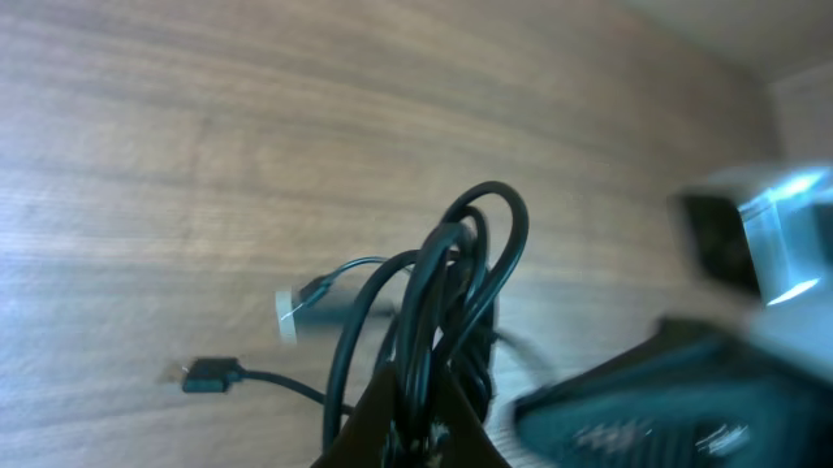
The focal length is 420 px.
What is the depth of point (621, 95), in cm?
52.9
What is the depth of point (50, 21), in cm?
24.5
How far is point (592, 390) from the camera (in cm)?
13.9
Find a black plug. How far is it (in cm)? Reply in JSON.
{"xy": [215, 372], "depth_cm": 25.0}
